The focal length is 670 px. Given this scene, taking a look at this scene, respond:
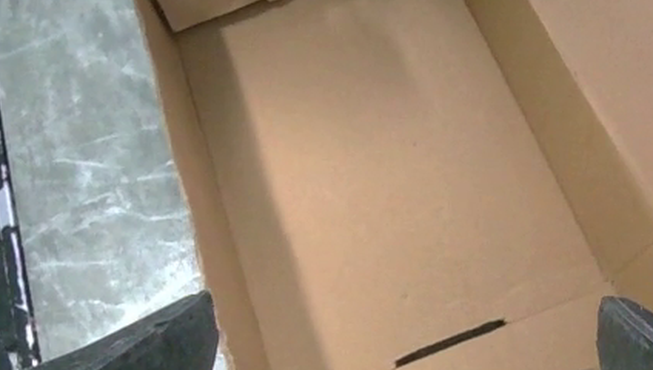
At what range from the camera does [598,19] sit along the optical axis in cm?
32.6

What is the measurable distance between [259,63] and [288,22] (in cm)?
3.4

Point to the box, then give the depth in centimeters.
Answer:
(384, 171), 38.8 centimeters

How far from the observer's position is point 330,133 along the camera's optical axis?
0.407 metres

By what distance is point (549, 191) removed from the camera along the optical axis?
1.173ft

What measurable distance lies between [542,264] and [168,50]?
25.7 centimetres

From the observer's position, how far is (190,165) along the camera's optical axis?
373mm

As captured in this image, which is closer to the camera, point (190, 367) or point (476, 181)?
point (190, 367)

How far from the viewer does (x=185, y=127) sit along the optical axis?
15.50 inches

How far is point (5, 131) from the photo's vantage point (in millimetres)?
491

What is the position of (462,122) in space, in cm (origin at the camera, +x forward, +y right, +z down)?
(38.9, 8.1, -3.7)

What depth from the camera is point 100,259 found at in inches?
16.74

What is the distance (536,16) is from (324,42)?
0.146 meters

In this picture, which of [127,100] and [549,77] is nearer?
[549,77]

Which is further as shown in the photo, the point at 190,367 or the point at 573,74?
the point at 573,74

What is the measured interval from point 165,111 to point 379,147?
0.388ft

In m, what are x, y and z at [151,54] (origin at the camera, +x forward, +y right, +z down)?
(0.389, -0.093, -0.070)

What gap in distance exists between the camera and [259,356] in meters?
0.348
